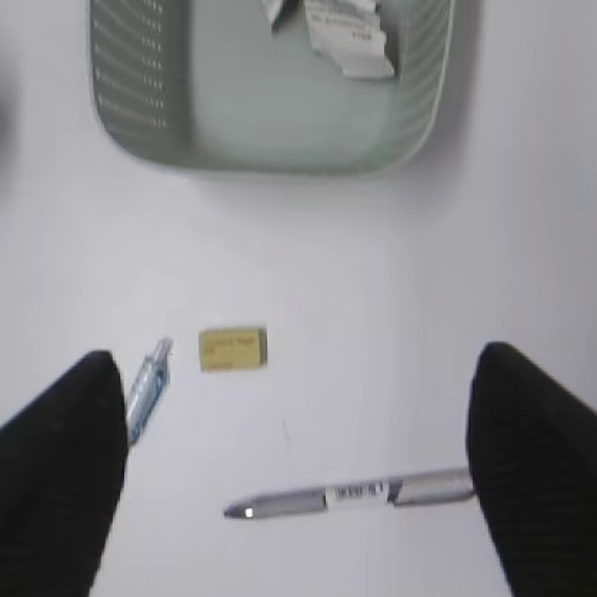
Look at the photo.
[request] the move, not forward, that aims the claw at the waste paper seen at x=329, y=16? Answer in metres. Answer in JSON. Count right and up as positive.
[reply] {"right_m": 0.022, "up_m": 0.034}
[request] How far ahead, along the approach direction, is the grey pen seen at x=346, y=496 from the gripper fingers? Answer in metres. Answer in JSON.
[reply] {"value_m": 0.188}
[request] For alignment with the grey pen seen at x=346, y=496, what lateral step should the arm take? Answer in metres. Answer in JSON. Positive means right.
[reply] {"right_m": 0.028}
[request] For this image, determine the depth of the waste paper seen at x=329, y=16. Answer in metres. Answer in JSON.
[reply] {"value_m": 0.376}
